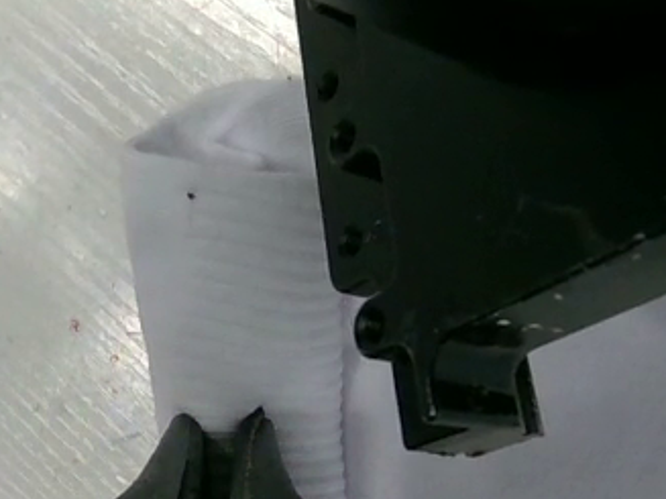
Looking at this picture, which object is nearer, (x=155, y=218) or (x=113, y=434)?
(x=155, y=218)

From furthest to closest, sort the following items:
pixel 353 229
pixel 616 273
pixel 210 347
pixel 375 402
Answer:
pixel 375 402, pixel 210 347, pixel 353 229, pixel 616 273

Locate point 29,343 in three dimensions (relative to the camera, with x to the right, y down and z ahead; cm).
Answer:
(-6.9, 2.1, 17.4)

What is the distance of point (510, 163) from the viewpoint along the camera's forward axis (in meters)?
0.068

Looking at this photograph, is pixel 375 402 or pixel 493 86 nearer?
pixel 493 86

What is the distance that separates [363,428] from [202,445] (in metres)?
0.049

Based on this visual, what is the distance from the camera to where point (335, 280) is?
0.298ft

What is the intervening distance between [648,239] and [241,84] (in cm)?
12.0

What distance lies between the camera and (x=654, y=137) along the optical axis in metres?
0.058

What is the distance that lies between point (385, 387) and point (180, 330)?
0.045m

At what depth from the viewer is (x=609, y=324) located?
156 millimetres

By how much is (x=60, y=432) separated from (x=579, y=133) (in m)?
0.144

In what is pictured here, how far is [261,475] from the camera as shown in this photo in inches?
4.20

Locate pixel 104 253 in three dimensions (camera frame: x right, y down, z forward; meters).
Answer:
(-0.050, 0.001, 0.172)

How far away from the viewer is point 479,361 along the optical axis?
2.91 inches

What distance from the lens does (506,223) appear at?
2.68 inches

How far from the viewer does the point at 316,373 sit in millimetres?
145

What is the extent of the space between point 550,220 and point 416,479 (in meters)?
0.107

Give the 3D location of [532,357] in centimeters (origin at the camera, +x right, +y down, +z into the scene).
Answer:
(3.8, 2.1, 15.8)

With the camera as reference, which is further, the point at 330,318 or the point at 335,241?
the point at 330,318

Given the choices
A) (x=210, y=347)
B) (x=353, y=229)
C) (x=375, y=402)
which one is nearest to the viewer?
(x=353, y=229)

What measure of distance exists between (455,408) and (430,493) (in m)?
0.094

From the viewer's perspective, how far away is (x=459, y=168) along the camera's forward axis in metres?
0.072
